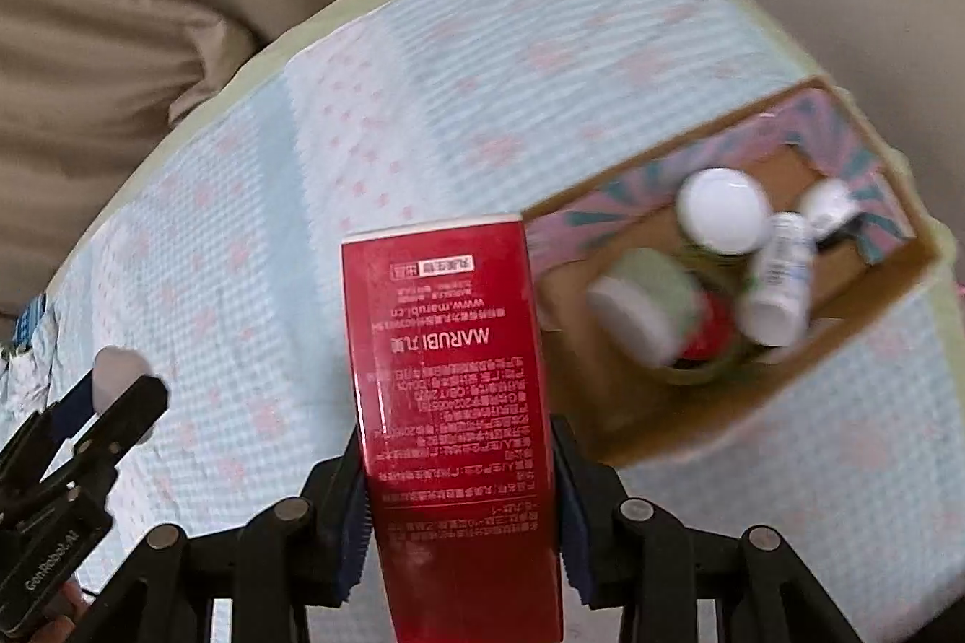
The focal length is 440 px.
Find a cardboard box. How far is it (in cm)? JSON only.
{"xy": [625, 413], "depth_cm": 32.1}
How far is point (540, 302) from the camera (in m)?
0.36
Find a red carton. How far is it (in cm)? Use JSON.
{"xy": [441, 312], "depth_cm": 9.1}
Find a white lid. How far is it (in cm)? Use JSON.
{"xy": [721, 205], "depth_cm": 27.6}
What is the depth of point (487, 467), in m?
0.09
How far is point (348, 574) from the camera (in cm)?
7.0
